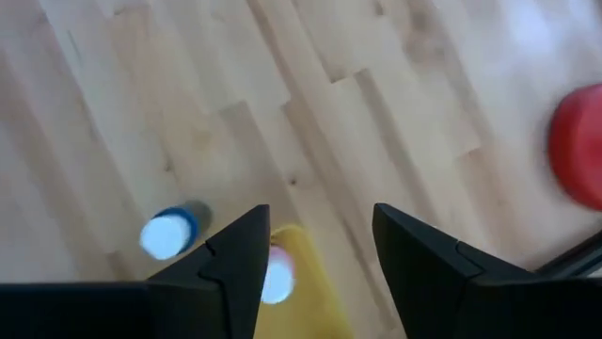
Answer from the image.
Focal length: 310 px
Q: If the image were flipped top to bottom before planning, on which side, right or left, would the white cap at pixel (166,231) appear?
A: left
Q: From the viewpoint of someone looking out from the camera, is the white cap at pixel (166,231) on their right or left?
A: left
